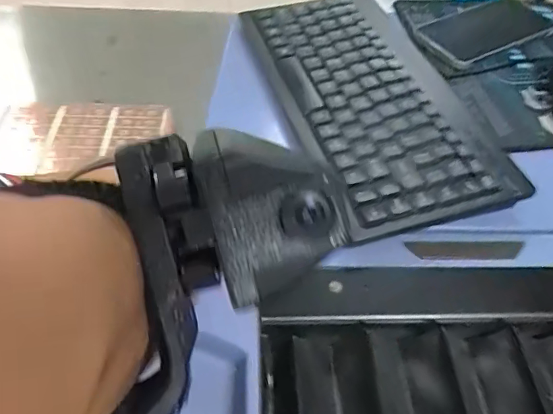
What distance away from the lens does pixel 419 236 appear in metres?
0.33

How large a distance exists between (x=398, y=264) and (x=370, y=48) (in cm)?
22.4

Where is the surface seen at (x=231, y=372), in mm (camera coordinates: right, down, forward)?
(-27, 102, 294)

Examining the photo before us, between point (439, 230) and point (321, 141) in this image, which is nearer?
point (439, 230)

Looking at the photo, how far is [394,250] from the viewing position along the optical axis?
326 mm

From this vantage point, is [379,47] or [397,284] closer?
[397,284]

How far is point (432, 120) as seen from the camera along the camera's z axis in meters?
0.38

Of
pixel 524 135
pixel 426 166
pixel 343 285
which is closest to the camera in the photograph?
pixel 343 285

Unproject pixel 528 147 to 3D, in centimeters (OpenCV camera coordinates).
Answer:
(21.8, -5.1, 40.5)

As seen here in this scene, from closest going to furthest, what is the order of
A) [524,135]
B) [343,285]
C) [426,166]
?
[343,285] → [426,166] → [524,135]

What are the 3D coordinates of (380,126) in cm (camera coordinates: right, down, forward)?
(8.3, -6.4, 37.7)

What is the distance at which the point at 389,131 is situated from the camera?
14.69 inches

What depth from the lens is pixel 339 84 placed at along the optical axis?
411mm

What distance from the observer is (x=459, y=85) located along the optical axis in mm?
453

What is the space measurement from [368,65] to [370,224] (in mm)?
178

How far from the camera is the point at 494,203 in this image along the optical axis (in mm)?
339

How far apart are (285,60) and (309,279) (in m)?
0.22

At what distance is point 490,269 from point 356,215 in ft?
0.33

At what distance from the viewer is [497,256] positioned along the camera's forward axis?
335 mm

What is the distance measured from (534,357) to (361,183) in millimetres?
158

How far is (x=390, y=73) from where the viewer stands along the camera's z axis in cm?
41.6

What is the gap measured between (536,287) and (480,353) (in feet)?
0.21
